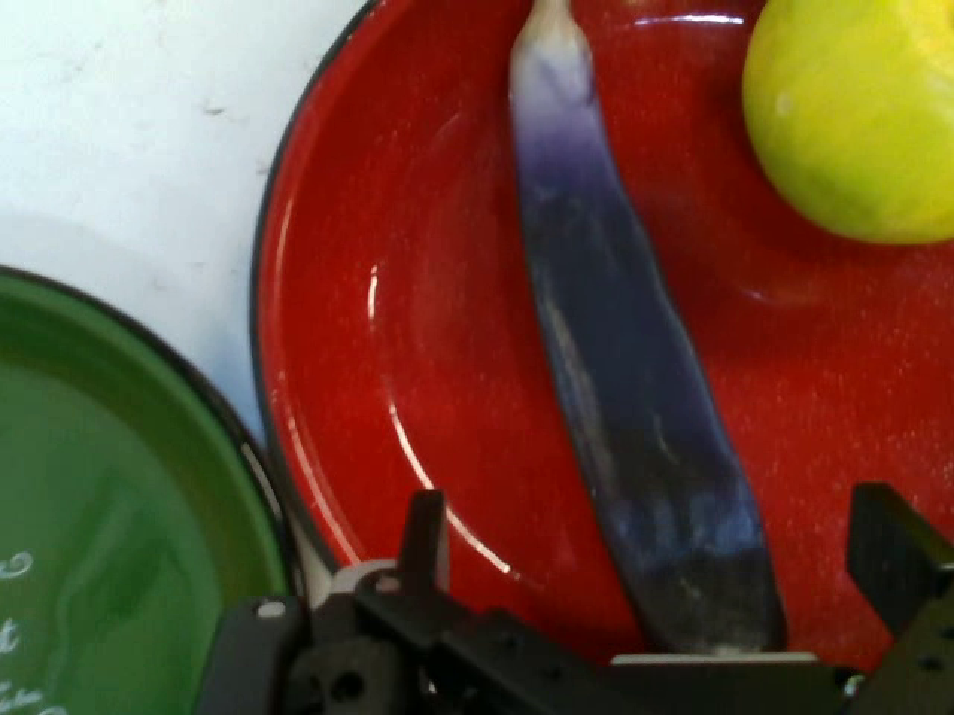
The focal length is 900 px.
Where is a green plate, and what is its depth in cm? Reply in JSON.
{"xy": [103, 490], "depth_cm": 26.3}
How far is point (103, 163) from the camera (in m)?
0.285
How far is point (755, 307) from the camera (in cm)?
26.8
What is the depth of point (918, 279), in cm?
26.7
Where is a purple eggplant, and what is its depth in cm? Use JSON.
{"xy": [640, 431], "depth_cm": 22.3}
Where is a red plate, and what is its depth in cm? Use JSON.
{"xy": [389, 419], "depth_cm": 26.1}
